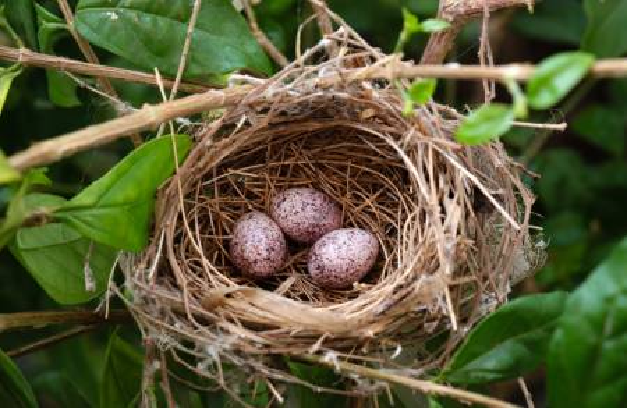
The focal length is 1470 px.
Prompt: will need to grip the speckled egg at (305,213), how wide is it
Tell me briefly.
Response: The speckled egg at (305,213): about 1.6 centimetres.

Prompt: What's the overall length of the egg cluster at (303,229)? Tell me briefly.
Response: Best guess, 4.3 centimetres.

Prompt: Next: the egg cluster at (303,229) or the green leaf at (124,195), which is closer to the camera? Tell me briefly.
Response: The green leaf, I think.

